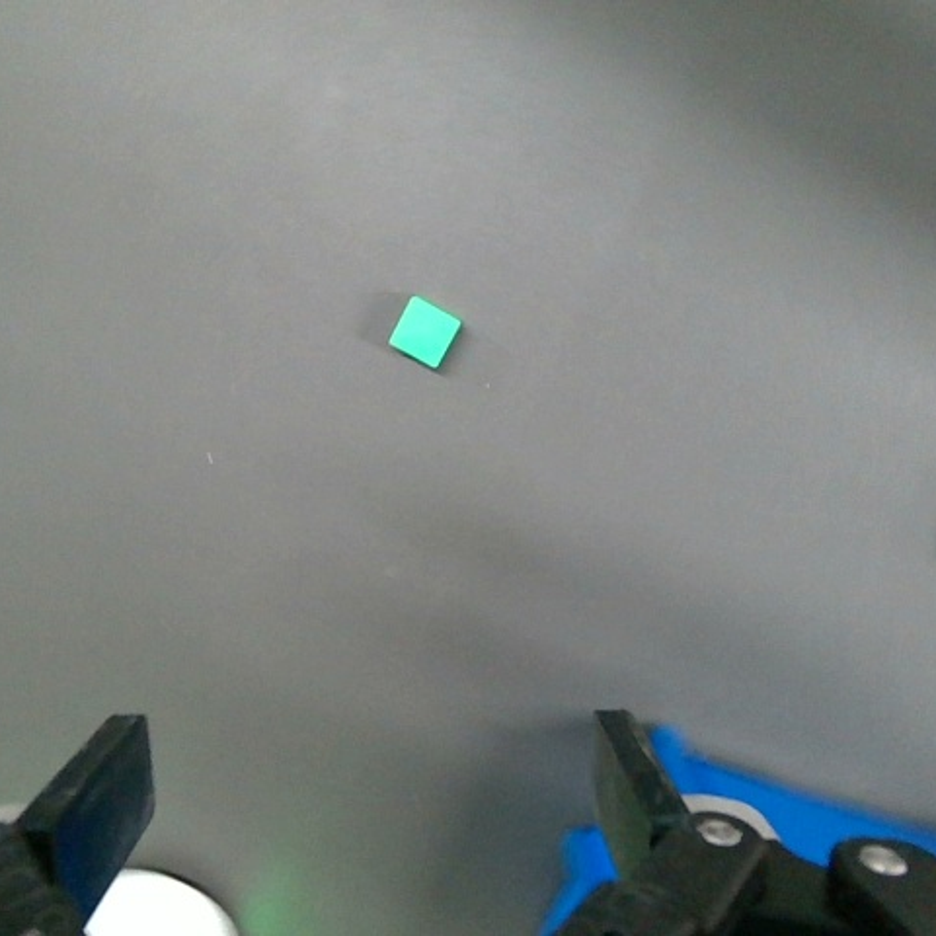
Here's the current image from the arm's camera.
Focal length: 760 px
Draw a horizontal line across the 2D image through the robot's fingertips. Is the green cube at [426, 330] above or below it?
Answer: above
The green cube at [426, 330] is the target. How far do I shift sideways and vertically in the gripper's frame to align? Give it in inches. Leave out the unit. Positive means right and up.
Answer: (0.5, 5.1)
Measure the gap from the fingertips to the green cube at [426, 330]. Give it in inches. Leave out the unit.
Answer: 15.4
